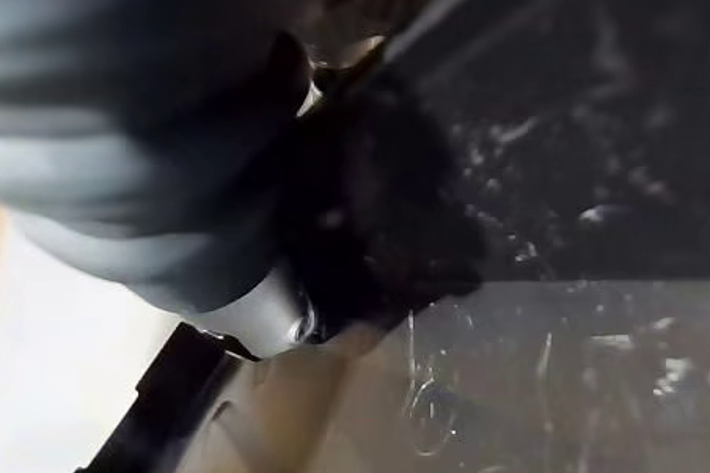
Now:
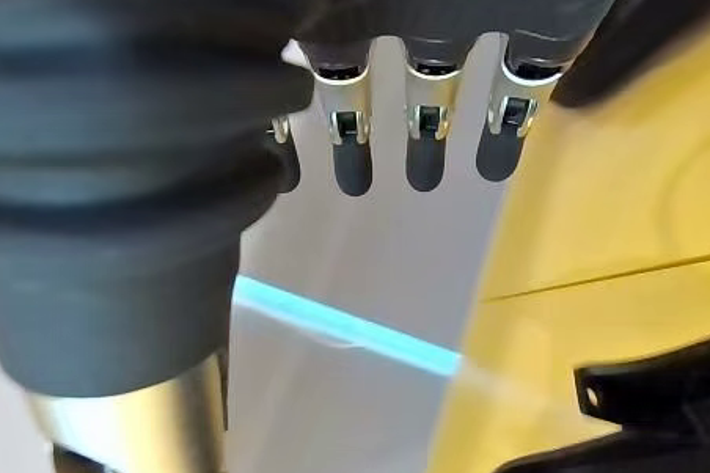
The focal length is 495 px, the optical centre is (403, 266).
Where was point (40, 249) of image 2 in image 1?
moved
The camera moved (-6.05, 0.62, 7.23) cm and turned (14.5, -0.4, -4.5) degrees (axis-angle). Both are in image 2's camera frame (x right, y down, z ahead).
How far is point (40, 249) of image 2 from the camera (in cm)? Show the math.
Match in image 1: it moved, so can't triangulate
Depth ≈ 5.2 cm
